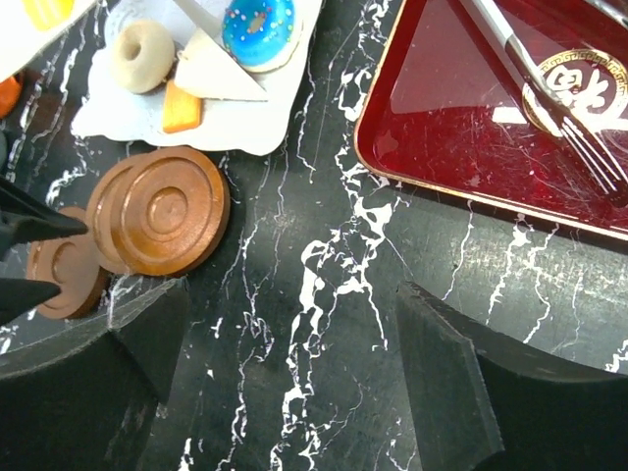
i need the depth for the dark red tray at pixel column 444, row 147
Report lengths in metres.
Roughly 0.28 metres

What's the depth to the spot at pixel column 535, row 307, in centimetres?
Roughly 24 centimetres

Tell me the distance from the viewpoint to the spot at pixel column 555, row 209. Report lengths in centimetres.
Roughly 25 centimetres

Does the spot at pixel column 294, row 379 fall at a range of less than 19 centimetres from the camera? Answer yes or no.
No

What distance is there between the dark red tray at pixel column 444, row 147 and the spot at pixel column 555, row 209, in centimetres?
Roughly 8 centimetres

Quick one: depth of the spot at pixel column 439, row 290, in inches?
Roughly 11 inches

